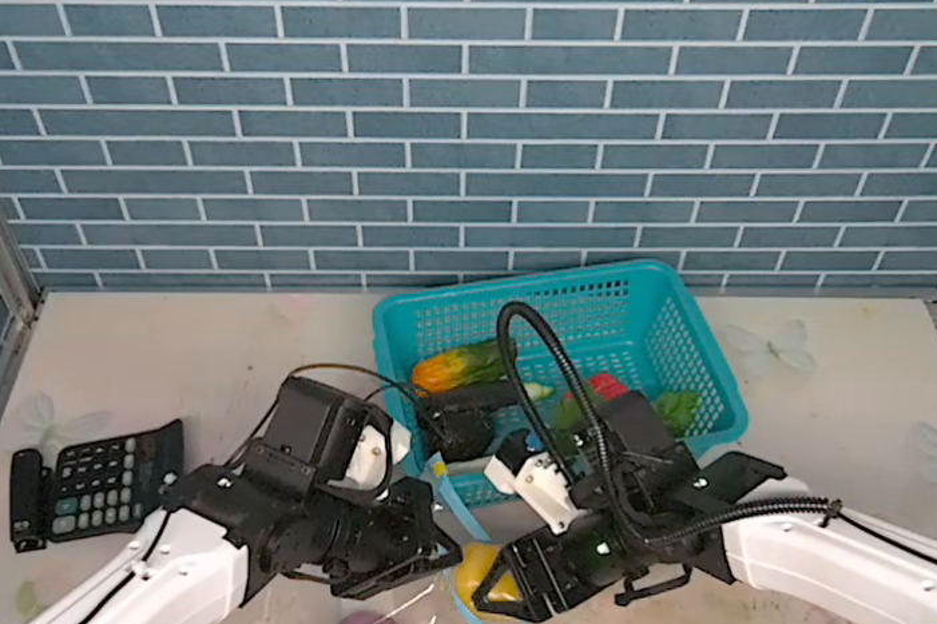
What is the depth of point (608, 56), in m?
1.01
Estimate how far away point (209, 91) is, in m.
1.05
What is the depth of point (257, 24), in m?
0.99
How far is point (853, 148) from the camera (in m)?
1.11
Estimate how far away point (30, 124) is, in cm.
107.8
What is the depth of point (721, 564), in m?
0.64
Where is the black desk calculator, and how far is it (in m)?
(82, 469), 1.048 m
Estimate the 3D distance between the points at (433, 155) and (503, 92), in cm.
10.8
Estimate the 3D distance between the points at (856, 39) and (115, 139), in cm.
79.5
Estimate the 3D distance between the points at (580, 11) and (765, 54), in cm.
19.8
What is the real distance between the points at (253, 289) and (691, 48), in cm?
60.6
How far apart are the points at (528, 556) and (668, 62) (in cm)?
55.8
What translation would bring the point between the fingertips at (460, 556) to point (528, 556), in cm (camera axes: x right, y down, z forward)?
5.3, -0.9, -5.2
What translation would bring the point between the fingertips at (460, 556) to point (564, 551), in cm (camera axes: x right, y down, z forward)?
8.2, -1.2, -4.7
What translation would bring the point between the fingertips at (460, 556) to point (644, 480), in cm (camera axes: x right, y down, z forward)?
13.1, -7.6, -11.9
